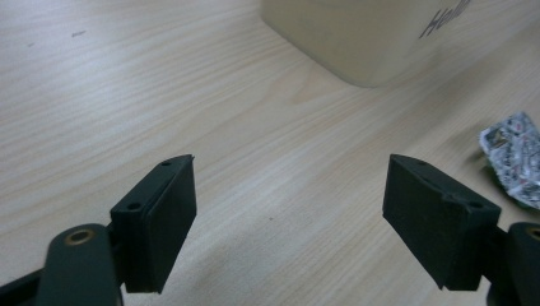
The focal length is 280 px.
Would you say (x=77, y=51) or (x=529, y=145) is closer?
(x=529, y=145)

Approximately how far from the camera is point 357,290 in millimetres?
129

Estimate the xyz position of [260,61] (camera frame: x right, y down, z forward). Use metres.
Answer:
(-0.007, -0.072, 0.220)

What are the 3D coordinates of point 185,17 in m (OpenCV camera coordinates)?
(-0.074, -0.121, 0.244)

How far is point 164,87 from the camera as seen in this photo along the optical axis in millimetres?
192

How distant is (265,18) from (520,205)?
235 millimetres

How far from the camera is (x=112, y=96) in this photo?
18.1cm

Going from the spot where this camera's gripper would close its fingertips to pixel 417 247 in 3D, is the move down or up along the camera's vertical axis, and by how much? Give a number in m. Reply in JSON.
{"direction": "down", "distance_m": 0.021}

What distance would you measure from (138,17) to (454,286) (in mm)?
276

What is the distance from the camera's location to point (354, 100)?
0.678ft

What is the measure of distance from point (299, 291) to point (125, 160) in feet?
0.380

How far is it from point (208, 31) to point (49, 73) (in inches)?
4.76

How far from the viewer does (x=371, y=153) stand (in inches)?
7.02

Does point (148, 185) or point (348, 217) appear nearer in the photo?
point (148, 185)

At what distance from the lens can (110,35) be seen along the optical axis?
218 millimetres

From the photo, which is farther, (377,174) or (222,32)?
(222,32)

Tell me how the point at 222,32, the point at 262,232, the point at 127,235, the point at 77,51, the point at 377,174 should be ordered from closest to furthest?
the point at 127,235
the point at 262,232
the point at 377,174
the point at 77,51
the point at 222,32

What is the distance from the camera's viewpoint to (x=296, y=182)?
159 millimetres

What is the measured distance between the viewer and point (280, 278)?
0.422 ft

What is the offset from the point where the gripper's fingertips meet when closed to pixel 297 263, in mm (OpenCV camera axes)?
(3, 47, 21)

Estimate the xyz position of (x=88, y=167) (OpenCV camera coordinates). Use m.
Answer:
(-0.098, 0.008, 0.149)

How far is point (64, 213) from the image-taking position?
0.438 feet

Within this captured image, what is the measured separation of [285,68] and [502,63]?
0.215 metres

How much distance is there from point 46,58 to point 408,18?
9.68 inches

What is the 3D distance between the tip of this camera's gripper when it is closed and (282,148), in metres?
0.061

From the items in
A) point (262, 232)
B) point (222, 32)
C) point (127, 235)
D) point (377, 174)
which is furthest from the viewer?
point (222, 32)

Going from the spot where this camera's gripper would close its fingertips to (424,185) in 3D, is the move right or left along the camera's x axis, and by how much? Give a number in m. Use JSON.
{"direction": "right", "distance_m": 0.033}
